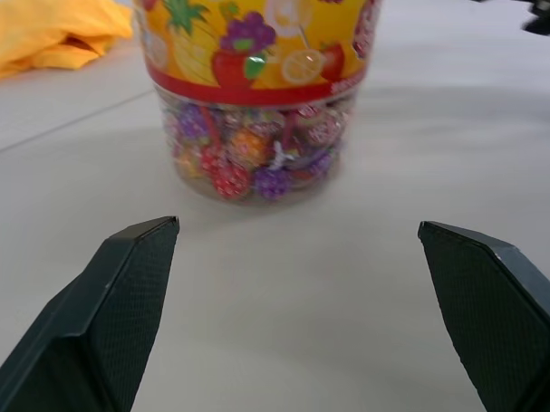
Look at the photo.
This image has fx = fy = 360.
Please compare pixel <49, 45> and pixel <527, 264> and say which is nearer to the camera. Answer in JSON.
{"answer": "pixel <527, 264>"}

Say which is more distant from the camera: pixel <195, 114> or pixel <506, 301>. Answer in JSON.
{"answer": "pixel <195, 114>"}

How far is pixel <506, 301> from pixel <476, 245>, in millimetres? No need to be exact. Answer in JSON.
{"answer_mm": 13}

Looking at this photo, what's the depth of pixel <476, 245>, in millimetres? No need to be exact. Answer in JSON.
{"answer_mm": 74}

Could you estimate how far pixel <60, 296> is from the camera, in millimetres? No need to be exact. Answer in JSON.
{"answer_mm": 61}

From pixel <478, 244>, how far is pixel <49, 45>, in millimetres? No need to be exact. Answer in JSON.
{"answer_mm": 434}

